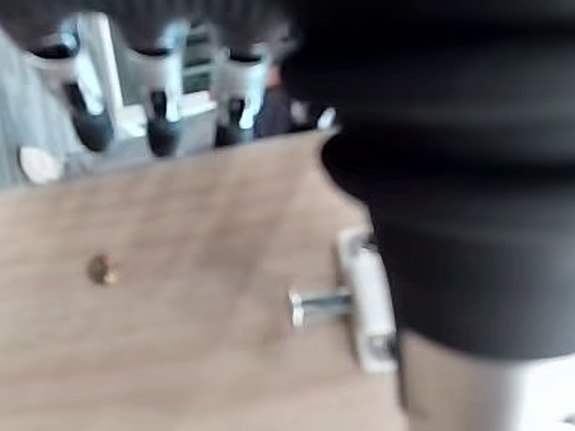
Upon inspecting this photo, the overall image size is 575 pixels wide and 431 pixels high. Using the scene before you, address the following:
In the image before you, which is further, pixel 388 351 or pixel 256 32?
pixel 388 351

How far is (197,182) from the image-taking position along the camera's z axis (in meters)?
0.127

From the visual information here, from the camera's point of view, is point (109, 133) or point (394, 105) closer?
point (394, 105)

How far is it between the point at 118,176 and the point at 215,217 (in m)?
0.028

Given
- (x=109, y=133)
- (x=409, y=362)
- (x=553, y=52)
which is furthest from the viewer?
(x=109, y=133)

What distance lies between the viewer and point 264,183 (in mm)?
128

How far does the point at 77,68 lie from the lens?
11.3 cm

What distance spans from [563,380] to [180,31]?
9.1cm

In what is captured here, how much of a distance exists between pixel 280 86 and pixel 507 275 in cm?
3.5

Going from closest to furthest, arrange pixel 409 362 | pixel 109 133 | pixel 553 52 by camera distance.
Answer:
pixel 553 52
pixel 409 362
pixel 109 133

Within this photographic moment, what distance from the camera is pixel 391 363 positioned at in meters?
0.104

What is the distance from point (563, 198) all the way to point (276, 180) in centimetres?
8.4

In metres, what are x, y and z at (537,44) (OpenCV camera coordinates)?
(0.021, -0.015, 0.044)

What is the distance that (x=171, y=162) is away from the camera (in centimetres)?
12.8

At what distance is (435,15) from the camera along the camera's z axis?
0.047 metres

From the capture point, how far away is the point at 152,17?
0.073 metres

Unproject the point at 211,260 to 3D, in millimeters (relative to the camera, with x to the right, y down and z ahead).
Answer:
(-20, 11, 115)

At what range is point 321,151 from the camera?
0.065 m

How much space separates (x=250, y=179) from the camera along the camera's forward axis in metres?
0.128

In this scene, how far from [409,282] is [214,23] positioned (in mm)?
48

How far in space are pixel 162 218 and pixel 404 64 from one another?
3.28 inches

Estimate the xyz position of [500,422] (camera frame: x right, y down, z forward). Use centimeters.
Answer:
(2.8, 2.7, 6.3)
